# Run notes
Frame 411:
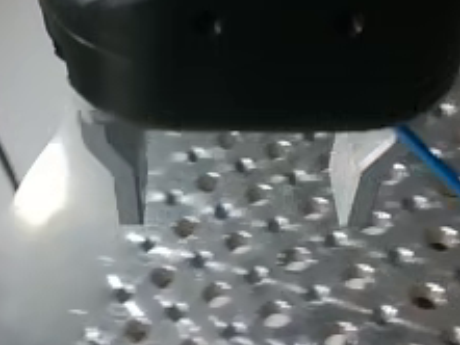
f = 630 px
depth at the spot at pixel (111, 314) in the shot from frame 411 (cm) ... 20.7
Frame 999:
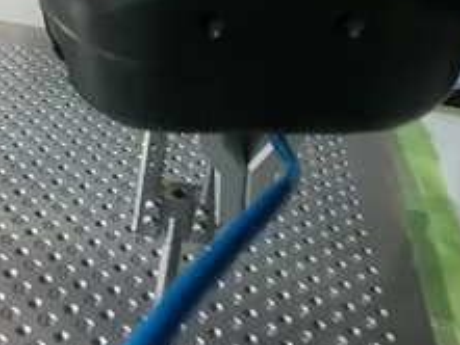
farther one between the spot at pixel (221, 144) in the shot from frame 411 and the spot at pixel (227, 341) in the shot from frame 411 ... spot at pixel (221, 144) in the shot from frame 411
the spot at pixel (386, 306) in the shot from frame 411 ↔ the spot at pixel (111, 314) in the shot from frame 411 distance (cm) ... 8.7
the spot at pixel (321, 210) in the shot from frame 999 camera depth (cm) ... 47.2
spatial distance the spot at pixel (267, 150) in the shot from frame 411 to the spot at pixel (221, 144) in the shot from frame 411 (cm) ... 1.8
